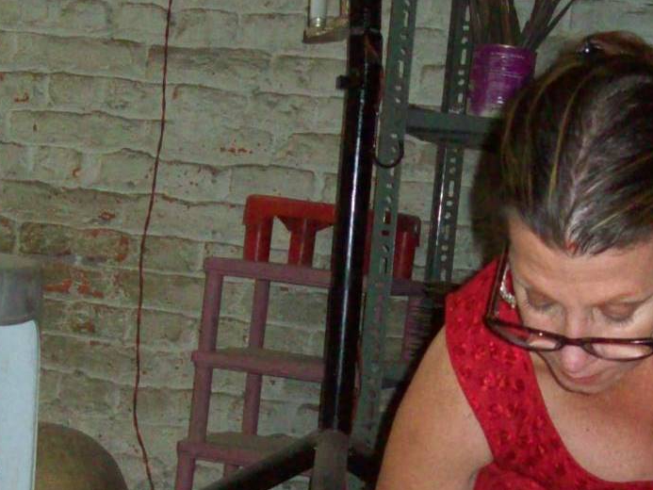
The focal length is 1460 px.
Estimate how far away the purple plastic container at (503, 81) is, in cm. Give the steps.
Opposite edges: (494, 44), (494, 114)
Real span ≈ 15.4 cm
Span in the image = 114 - 44 = 70 px
Depth = focal length · real span / span in the image = 1460 · 15.4 / 70 = 321.2 cm
